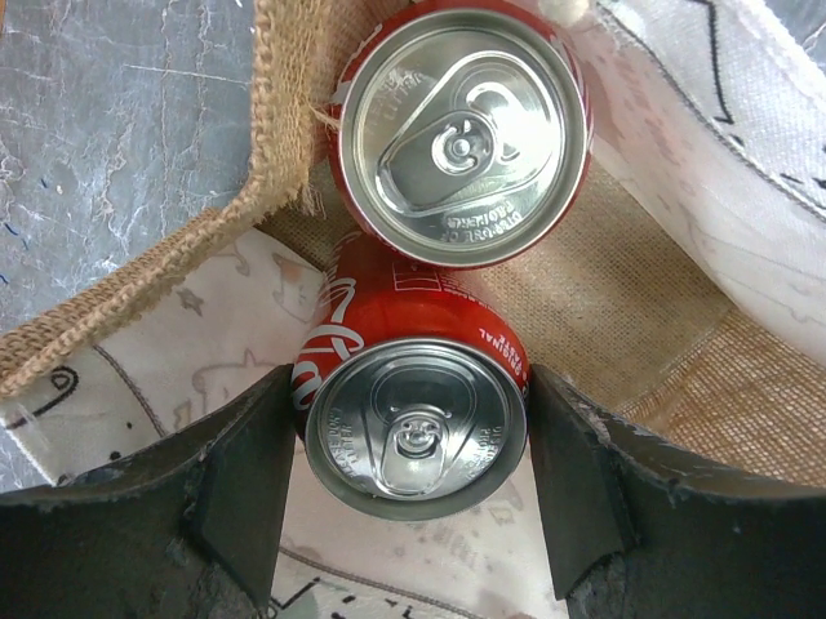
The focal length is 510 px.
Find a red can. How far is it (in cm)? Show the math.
Location: (411, 370)
Edges: (302, 350), (525, 429)
Span in pixels = sqrt((525 - 302)^2 + (429 - 350)^2) = 237 px
Physical span: about 5.9 cm
Depth = focal length * physical span / span in pixels = 510 * 5.9 / 237 = 12.7 cm
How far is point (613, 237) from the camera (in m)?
0.227
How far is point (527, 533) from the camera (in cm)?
17.0
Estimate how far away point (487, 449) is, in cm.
12.7
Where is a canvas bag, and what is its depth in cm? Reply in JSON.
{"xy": [609, 303], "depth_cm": 23.9}
